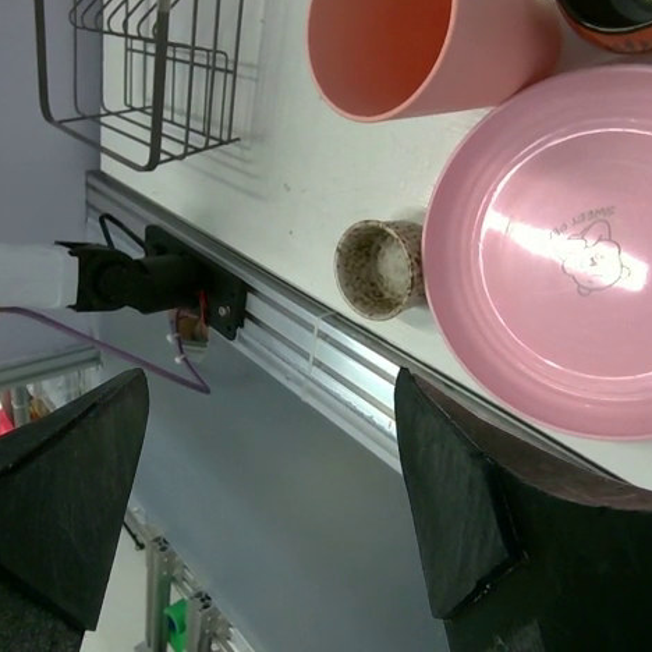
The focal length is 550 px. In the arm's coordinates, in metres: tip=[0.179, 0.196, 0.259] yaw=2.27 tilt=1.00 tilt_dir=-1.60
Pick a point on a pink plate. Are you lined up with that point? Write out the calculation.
Pink plate: pixel (573, 240)
Going straight down, the gripper lands at: (617, 268)
Offset right in the image ≈ -0.026 m
Offset up in the image ≈ 0.013 m
Image right, in the arm's axes = (cos(yaw), sin(yaw)) = (cos(2.27), sin(2.27)) = (-0.644, 0.765)
Image up, in the arm's axes = (-sin(yaw), cos(yaw)) = (-0.765, -0.644)
Move = offset right × image right + offset up × image up = -0.026 × (-0.644, 0.765) + 0.013 × (-0.765, -0.644) = (0.007, -0.028) m
New position = tip + move = (0.179, 0.196) + (0.007, -0.028) = (0.186, 0.168) m
Distance to move = √(0.007² + (-0.028)²) = 0.029 m
Lined up (within 0.02 m)? 0.029 ≥ 0.02, so no
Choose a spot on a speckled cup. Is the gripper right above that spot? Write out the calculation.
Speckled cup: pixel (378, 261)
Going straight down, the gripper lands at: (617, 268)
Offset right in the image ≈ -0.167 m
Offset up in the image ≈ -0.019 m
Image right, in the arm's axes = (cos(yaw), sin(yaw)) = (cos(2.27), sin(2.27)) = (-0.644, 0.765)
Image up, in the arm's axes = (-sin(yaw), cos(yaw)) = (-0.765, -0.644)
Move = offset right × image right + offset up × image up = -0.167 × (-0.644, 0.765) + (-0.019) × (-0.765, -0.644) = (0.122, -0.116) m
New position = tip + move = (0.179, 0.196) + (0.122, -0.116) = (0.301, 0.080) m
Distance to move = √(0.122² + (-0.116)²) = 0.168 m
Lined up (within 0.02 m)? 0.168 ≥ 0.02, so no
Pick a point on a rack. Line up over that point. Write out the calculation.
Rack: pixel (163, 38)
Going straight down, the gripper lands at: (617, 268)
Offset right in the image ≈ -0.292 m
Offset up in the image ≈ 0.146 m
Image right, in the arm's axes = (cos(yaw), sin(yaw)) = (cos(2.27), sin(2.27)) = (-0.644, 0.765)
Image up, in the arm's axes = (-sin(yaw), cos(yaw)) = (-0.765, -0.644)
Move = offset right × image right + offset up × image up = -0.292 × (-0.644, 0.765) + 0.146 × (-0.765, -0.644) = (0.076, -0.317) m
New position = tip + move = (0.179, 0.196) + (0.076, -0.317) = (0.255, -0.121) m
Distance to move = √(0.076² + (-0.317)²) = 0.326 m
Lined up already (within 0.02 m)? 0.326 ≥ 0.02, so no
